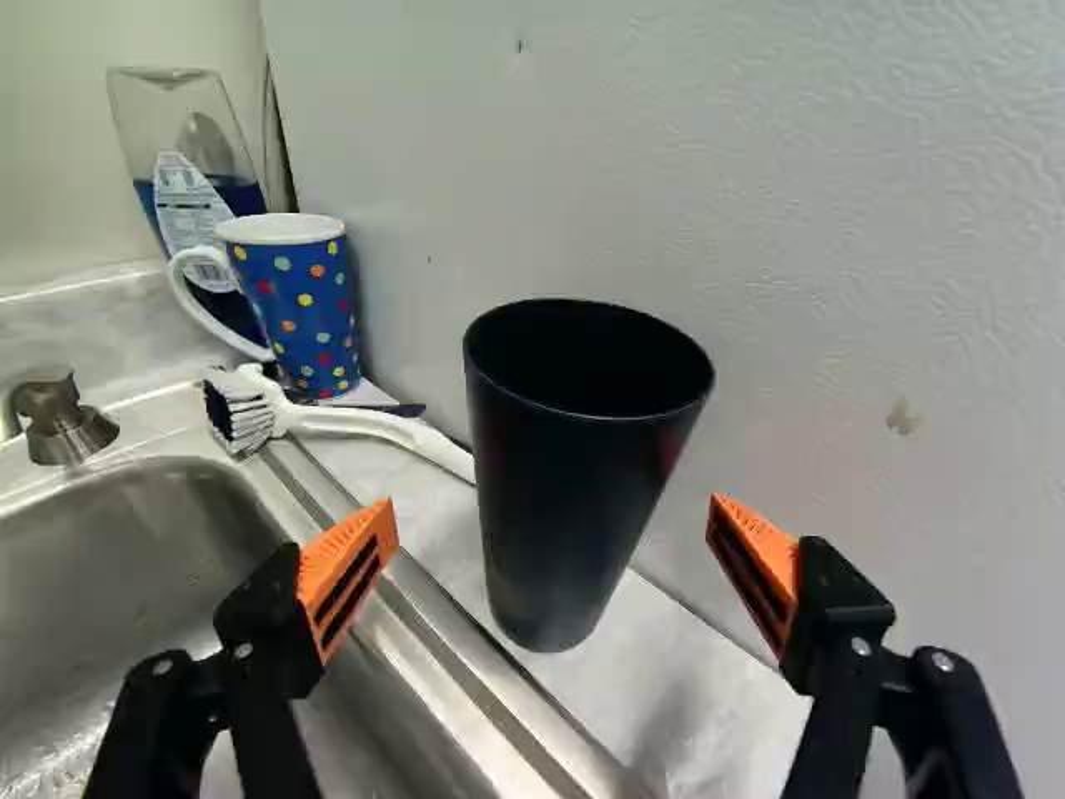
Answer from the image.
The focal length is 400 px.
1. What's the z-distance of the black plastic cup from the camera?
Maybe 11.8 centimetres.
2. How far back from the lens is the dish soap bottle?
Approximately 28.1 centimetres.
